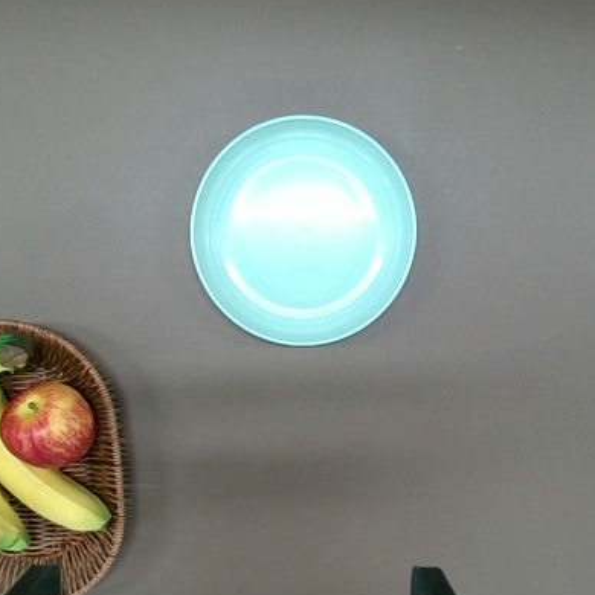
If the robot grabbed at the view's centre and missed the red-yellow apple, which way should the next attempt move, left or right?
A. left
B. right
Answer:
A
With the least rotation, the arm should get the red-yellow apple off the edge of the image. Should the camera yaw right or left?
A. right
B. left
Answer:
A
